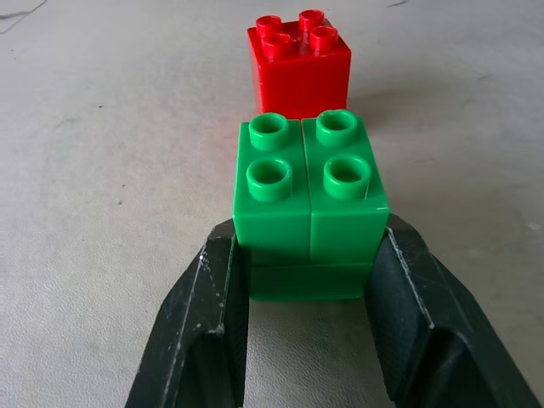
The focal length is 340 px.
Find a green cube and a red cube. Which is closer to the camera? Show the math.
Green cube: pixel (270, 207), depth ≈ 7.2 cm
Red cube: pixel (301, 59), depth ≈ 10.5 cm
Depths: 7.2 < 10.5
Answer: green cube
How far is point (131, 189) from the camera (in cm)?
12.1
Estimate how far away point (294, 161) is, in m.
0.081
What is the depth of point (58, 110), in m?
0.162
